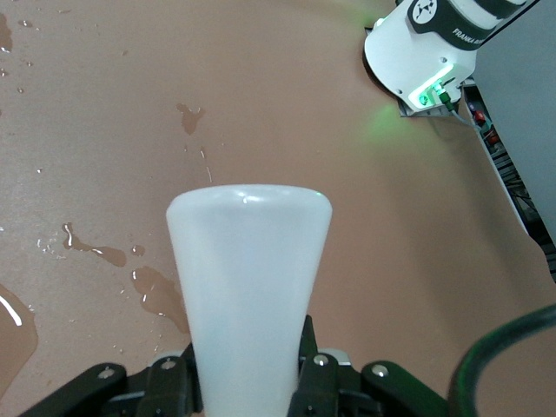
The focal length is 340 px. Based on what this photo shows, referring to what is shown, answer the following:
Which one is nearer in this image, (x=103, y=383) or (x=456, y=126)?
(x=103, y=383)

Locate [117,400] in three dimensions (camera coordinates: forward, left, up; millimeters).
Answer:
(102, 50, -59)

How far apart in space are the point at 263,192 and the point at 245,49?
0.403 metres

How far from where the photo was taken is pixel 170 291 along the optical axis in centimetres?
31.0

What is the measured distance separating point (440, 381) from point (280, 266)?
1.314ft

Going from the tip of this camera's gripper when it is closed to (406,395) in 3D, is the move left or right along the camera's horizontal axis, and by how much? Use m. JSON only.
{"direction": "right", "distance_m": 0.047}

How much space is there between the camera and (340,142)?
18.80 inches

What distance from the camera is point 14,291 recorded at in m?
0.260

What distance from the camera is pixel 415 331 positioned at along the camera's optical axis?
42.1 centimetres

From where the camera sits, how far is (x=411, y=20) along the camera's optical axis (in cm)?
48.7

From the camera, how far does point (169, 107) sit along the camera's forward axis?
1.233 feet

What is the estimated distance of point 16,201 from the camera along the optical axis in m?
0.280

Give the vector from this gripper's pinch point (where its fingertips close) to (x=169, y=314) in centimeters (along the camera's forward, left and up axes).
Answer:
(14.0, 8.9, -3.5)

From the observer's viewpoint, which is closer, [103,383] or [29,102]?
[103,383]

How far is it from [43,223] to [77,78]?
15.6 centimetres

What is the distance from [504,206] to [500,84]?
0.790 m

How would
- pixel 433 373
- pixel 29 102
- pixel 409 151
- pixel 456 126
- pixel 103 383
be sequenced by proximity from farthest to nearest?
pixel 456 126 → pixel 409 151 → pixel 433 373 → pixel 29 102 → pixel 103 383

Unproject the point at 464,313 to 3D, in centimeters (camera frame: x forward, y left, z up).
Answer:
(46.9, -26.0, -14.5)

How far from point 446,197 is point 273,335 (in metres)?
0.509

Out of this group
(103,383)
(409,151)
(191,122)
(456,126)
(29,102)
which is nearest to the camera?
(103,383)

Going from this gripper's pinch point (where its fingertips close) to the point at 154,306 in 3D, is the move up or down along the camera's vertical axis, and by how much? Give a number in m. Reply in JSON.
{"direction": "down", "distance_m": 0.027}

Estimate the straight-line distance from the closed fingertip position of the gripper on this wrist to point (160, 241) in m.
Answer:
0.192

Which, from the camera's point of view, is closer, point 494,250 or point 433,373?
point 433,373

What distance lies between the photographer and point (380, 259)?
436mm

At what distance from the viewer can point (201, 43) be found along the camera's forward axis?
427 millimetres

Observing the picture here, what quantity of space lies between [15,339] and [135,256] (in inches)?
4.04

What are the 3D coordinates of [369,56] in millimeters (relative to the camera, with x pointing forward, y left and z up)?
(550, -148, 252)
